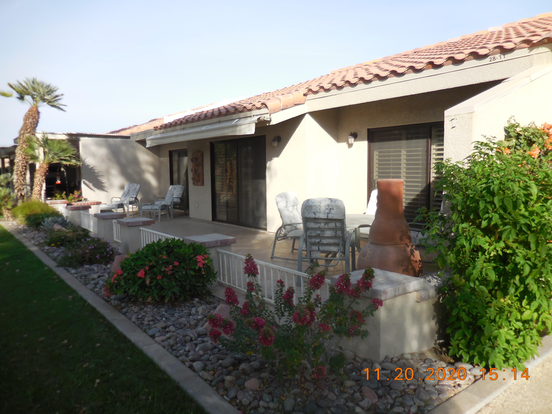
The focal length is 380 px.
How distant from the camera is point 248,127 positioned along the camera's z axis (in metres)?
7.66

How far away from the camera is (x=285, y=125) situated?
8766 millimetres

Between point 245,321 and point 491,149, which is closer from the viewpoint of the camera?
point 245,321

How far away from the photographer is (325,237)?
5246 mm

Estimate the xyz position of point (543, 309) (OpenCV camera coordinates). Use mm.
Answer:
(2040, 784, 2926)

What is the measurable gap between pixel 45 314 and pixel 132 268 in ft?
3.40

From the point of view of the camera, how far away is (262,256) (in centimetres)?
674

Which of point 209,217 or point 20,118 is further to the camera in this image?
point 20,118

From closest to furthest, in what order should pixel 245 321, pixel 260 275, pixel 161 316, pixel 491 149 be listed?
pixel 245 321 → pixel 491 149 → pixel 161 316 → pixel 260 275

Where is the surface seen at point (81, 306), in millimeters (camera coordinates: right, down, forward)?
(-2341, 1203, 4621)

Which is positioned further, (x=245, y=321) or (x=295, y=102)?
(x=295, y=102)

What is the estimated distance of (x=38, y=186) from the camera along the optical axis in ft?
43.8

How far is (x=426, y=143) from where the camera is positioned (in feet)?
23.9

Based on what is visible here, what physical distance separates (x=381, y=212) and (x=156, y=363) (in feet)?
8.50

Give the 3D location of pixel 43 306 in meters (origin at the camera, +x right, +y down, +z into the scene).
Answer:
(-2.79, 1.20, 4.59)

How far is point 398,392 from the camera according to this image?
278cm

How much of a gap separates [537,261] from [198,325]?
3.14 metres

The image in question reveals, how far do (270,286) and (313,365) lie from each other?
2.38 metres

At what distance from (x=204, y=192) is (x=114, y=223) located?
151 inches

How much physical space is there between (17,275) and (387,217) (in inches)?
224

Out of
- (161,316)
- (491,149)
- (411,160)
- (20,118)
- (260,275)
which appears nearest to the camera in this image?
(491,149)

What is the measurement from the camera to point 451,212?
11.7 feet

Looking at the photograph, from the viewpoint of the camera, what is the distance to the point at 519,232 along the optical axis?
113 inches
